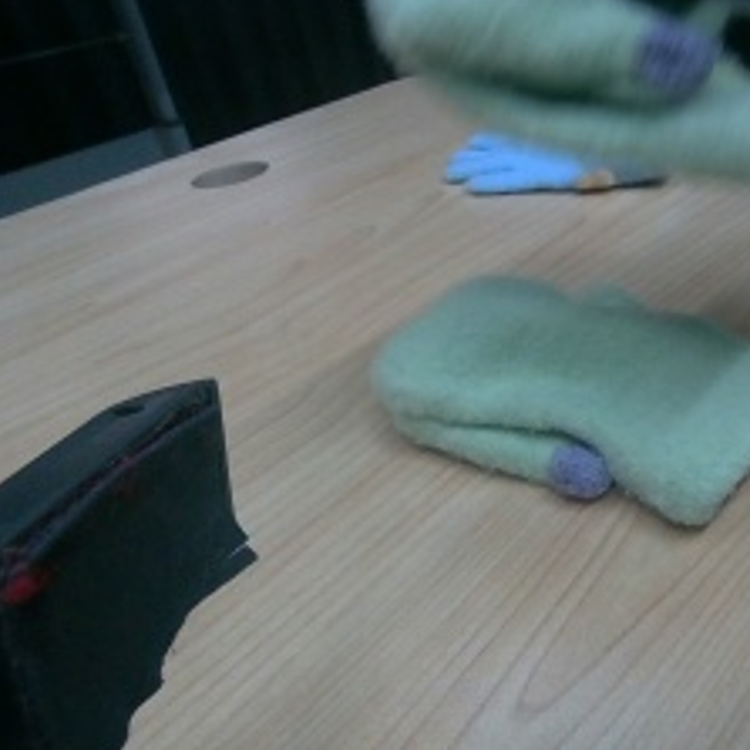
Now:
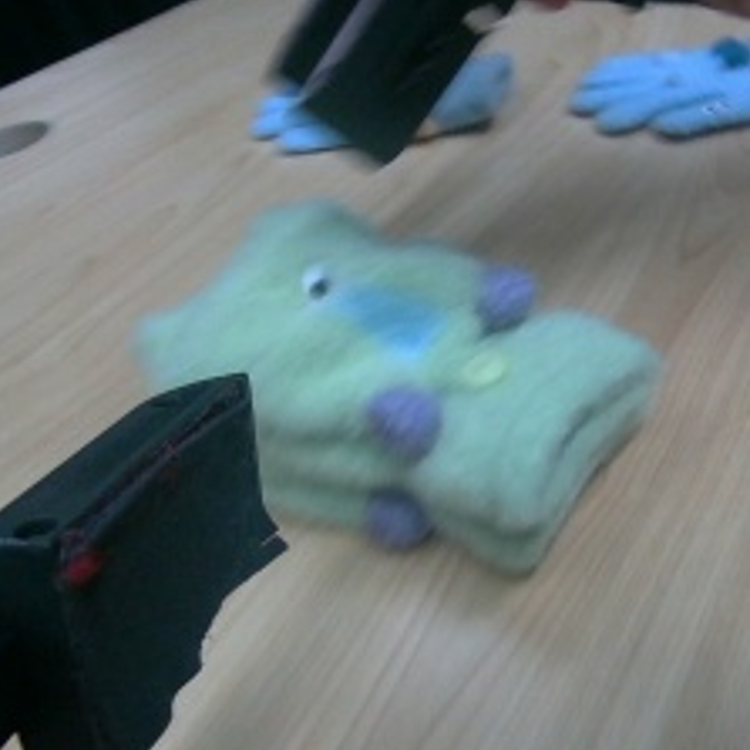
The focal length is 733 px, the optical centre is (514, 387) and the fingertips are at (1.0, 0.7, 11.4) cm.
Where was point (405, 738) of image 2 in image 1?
[582, 653]
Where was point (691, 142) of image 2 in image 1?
out of view
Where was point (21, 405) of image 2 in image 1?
[238, 362]
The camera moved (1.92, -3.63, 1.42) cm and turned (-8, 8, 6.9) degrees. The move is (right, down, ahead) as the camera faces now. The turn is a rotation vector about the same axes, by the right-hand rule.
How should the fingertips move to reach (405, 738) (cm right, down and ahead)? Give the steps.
In image 1: (582, 653)
Lens distortion: small
Without the rotation = (582, 653) rotated by (8, -8, -6.9) degrees = (503, 538)
Disparity in y = 538 - 738 = -200 px
Pixels from centre = 538 - 387 = 151 px
Depth = (focal length × move down - pixels from centre × move ahead) / disparity = (733 × (-3.63) - 151 × 1.42) / (-200) = (-2660.79 - 214.42) / (-200) = -2875.21 / (-200) = 14.4 cm
Right of the camera = (x - centre x) × depth / focal length = (405 - 514) × 14.4 / 733 = -2.1 cm
Down from the camera = (y - centre y) × depth / focal length = (738 - 387) × 14.4 / 733 = 6.9 cm
From the fingertips = (right, down, depth) - fingertips = (-2.1, 6.9, 14.4) - (1.0, 0.7, 11.4) = (-3.1, 6.2, 3.0) cm
Between the fingers? no
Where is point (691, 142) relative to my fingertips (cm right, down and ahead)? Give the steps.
In image 1: out of view, so can't triangulate
Depth by eye ≈ 30.2 cm
Right of the camera = (x - centre x) × depth / focal length = (691 - 514) × 30.2 / 733 = 7.3 cm
Down from the camera = (y - centre y) × depth / focal length = (142 - 387) × 30.2 / 733 = -10.1 cm
From the fingertips = (right, down, depth) - fingertips = (7.3, -10.1, 30.2) - (1.0, 0.7, 11.4) = (6.3, -10.8, 18.8) cm
Between the fingers? no
